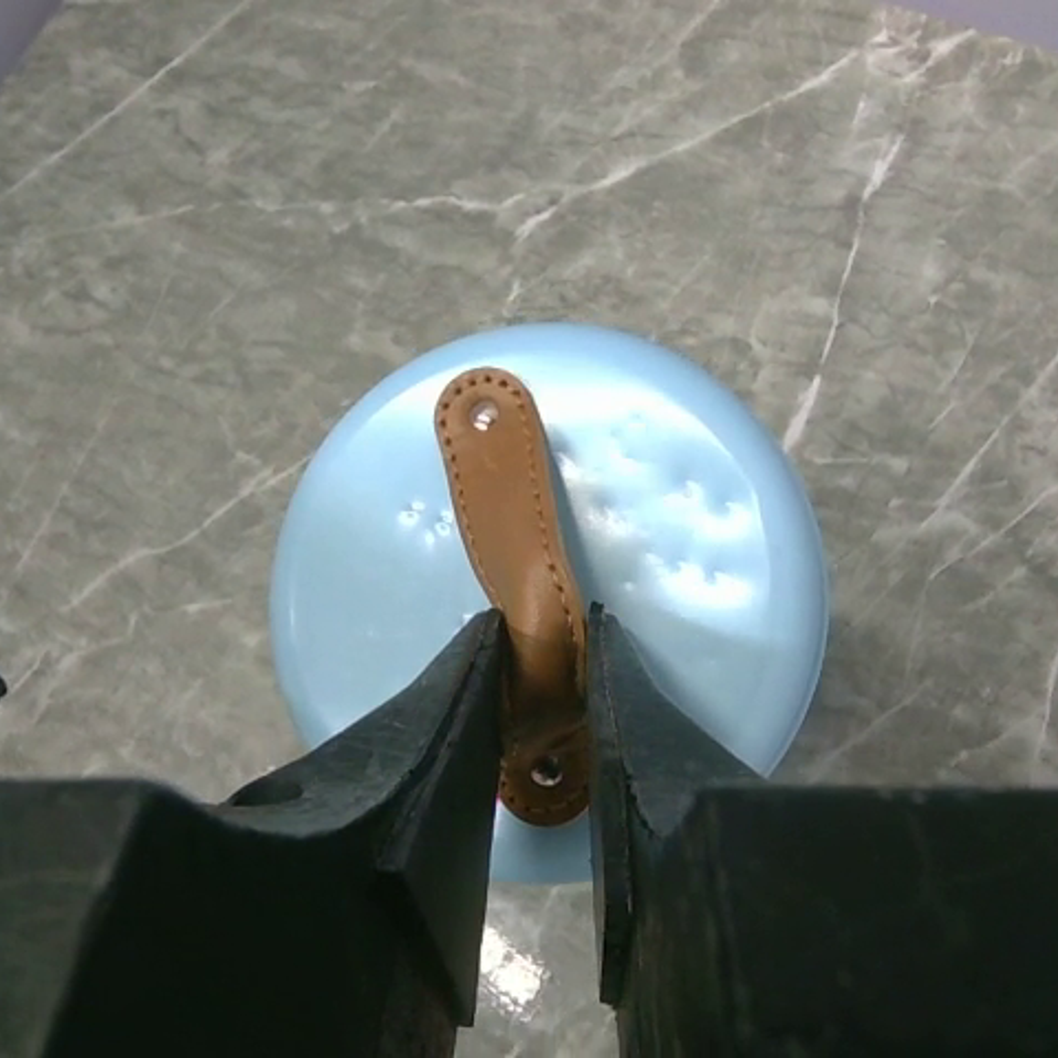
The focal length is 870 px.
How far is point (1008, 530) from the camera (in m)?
0.302
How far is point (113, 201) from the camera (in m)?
0.427
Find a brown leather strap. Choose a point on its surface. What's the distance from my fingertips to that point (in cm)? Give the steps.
Where the fingertips would meet: at (543, 632), depth ≈ 14.9 cm
Brown leather strap: at (486, 413), depth ≈ 16.2 cm
Ahead = object depth - fingertip depth = 16.2 - 14.9 = 1.3 cm
Right of the fingertips ≈ -1.1 cm
Down from the fingertips ≈ -3.9 cm
Distance = sqrt(ahead^2 + right^2 + down^2) = sqrt(1.3^2 + (-1.1)^2 + (-3.9)^2) = 4.3 cm
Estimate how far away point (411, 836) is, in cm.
6.6
